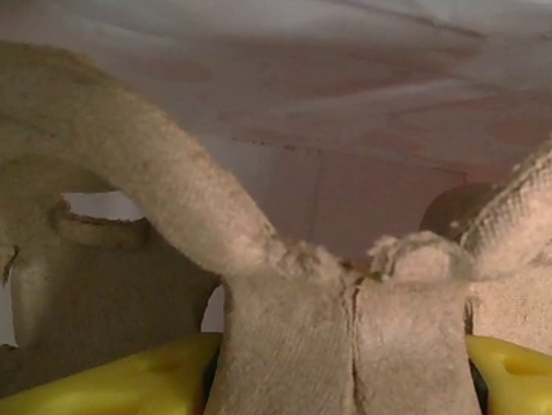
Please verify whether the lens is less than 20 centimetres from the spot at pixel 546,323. yes
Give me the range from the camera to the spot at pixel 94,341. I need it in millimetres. I'd estimate 104 millimetres.
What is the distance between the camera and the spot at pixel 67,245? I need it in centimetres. Close to 10.2 centimetres.
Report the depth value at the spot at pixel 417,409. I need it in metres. Its depth is about 0.062 metres.
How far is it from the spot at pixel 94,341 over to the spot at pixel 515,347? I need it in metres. Approximately 0.068 metres.
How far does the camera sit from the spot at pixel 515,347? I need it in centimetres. Approximately 8.2 centimetres.
